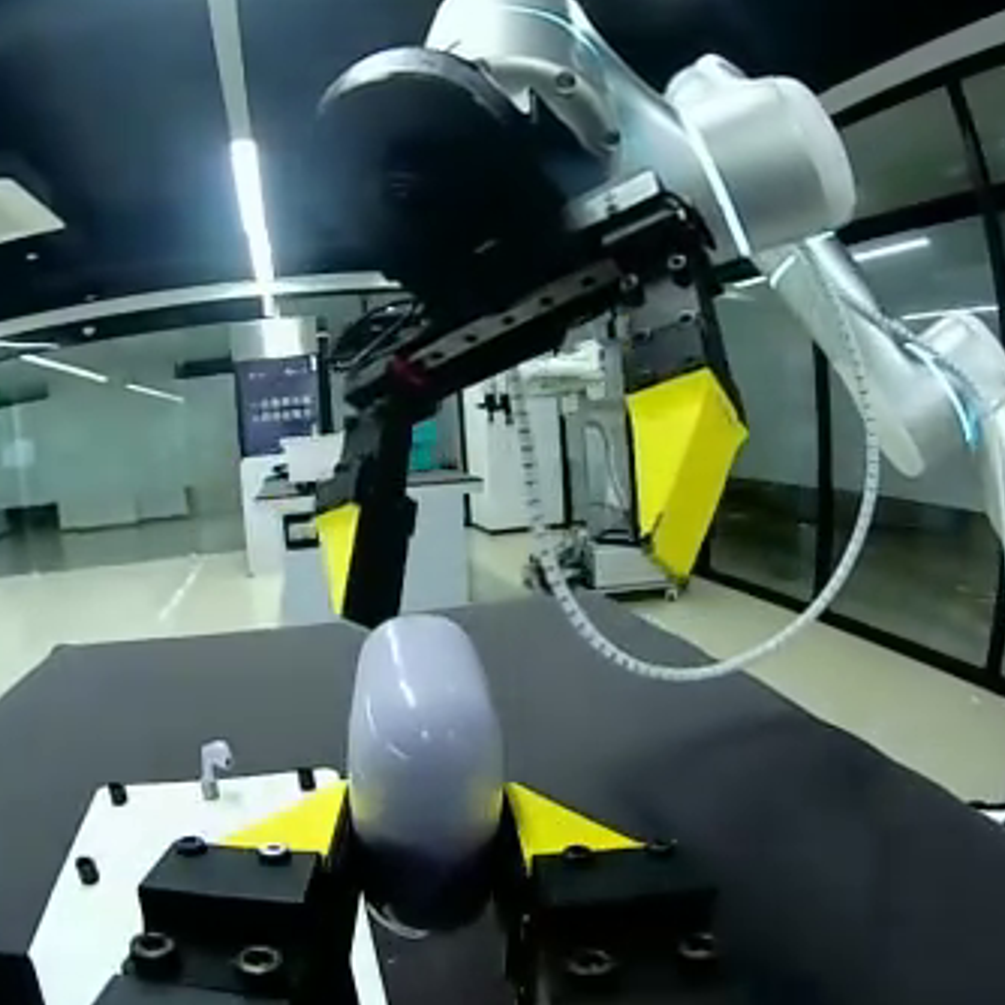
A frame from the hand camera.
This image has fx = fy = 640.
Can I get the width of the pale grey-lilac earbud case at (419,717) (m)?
0.025 metres
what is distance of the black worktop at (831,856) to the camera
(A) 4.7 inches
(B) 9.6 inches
B
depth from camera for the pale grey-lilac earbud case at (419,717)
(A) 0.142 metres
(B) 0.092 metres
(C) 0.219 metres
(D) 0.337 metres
B
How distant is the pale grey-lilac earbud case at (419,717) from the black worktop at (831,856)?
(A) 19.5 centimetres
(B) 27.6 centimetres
B
